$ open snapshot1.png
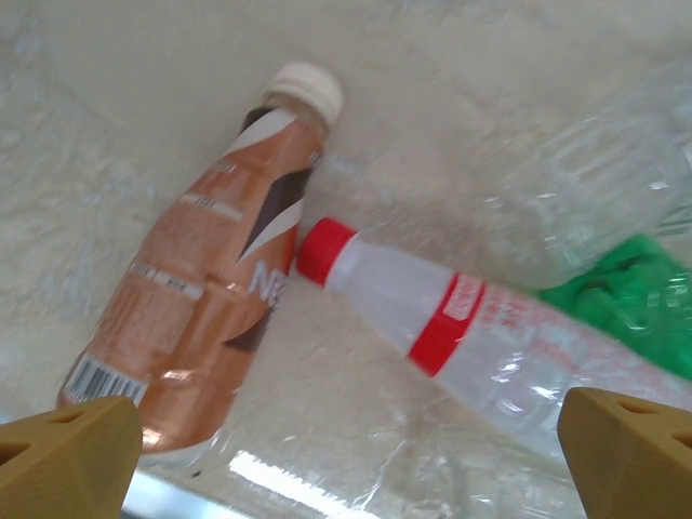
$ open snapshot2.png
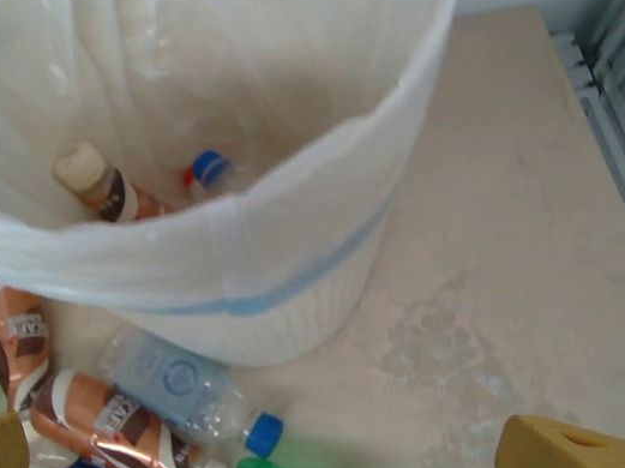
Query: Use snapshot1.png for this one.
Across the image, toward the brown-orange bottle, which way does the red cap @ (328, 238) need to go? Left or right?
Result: left
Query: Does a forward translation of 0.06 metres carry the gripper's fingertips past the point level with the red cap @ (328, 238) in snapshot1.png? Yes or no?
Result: no
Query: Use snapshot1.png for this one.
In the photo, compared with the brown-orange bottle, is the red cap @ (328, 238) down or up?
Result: up
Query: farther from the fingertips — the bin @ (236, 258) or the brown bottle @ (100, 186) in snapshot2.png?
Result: the brown bottle
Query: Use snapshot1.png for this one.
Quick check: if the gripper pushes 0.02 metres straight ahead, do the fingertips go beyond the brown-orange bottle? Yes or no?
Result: no
